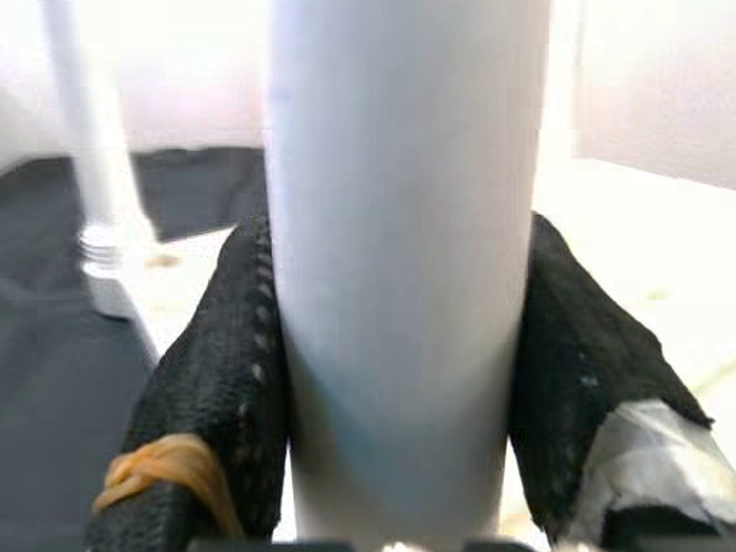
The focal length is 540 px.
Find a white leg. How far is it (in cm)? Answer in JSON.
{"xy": [411, 22], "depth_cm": 5.4}
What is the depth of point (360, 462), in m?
0.068
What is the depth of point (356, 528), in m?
0.073
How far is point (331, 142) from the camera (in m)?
0.057
